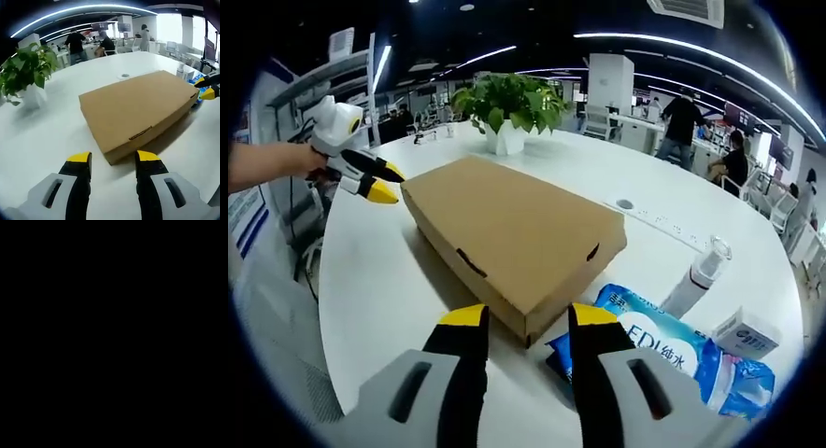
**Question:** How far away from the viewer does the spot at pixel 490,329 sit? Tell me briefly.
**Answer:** Roughly 18.4 cm from the viewpoint.

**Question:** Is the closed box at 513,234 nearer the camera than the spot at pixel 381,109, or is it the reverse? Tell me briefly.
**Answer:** Closer: the closed box at 513,234

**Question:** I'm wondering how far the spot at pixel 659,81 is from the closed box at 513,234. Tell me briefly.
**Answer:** Straight line: 690.6 cm.

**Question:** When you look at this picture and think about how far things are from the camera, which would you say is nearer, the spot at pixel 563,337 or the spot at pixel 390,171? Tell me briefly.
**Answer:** Should be the spot at pixel 563,337.

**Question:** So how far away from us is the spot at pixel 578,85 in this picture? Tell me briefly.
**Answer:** About 483.6 cm.

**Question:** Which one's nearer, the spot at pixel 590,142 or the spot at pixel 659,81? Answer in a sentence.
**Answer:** Pretty sure it's the spot at pixel 590,142.

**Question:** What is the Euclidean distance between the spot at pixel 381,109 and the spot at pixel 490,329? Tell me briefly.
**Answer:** ~698.4 cm

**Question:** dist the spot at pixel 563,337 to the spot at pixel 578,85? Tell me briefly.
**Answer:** 649.5 cm

